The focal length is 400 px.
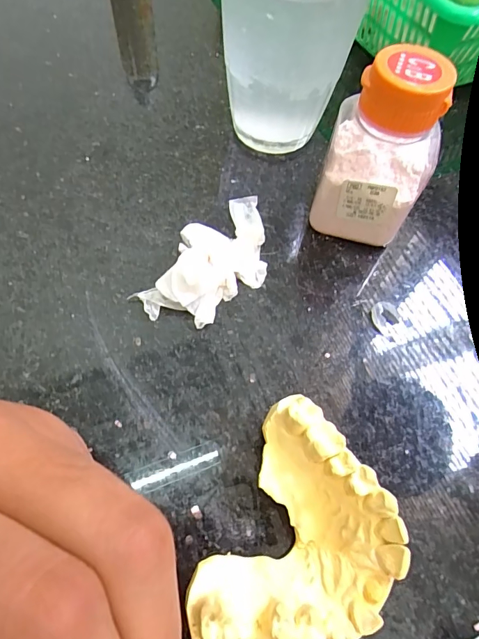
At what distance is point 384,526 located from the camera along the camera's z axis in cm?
11.6

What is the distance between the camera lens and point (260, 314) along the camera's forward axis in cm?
17.2

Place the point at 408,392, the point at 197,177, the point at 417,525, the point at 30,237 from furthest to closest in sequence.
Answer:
the point at 197,177 > the point at 30,237 > the point at 408,392 > the point at 417,525

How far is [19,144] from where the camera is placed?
0.213 metres

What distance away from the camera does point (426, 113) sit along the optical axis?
0.142 m

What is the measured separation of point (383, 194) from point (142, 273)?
0.107 meters

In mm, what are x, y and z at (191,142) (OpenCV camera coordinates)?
(-27, -98, 223)

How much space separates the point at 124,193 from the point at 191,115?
2.69 inches

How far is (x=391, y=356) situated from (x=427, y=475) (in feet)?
0.153

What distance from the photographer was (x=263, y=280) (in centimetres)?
18.1

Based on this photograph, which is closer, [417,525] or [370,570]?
[370,570]

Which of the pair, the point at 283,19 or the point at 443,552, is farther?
the point at 283,19

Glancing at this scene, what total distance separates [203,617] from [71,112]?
246 mm

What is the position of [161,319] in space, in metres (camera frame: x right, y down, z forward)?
(-0.033, 0.000, 0.168)

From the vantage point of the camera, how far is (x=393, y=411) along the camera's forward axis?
0.155 m

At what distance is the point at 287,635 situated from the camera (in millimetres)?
102

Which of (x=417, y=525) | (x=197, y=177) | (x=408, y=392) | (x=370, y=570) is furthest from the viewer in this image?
(x=197, y=177)

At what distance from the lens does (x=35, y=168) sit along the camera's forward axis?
0.204 m

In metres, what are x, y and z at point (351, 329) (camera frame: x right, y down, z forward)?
(0.048, 0.004, 0.171)

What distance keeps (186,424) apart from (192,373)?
2.0 cm

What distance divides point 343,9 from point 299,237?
0.090 m

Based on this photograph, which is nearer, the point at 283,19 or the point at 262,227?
the point at 283,19

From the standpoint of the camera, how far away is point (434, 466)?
0.480 feet
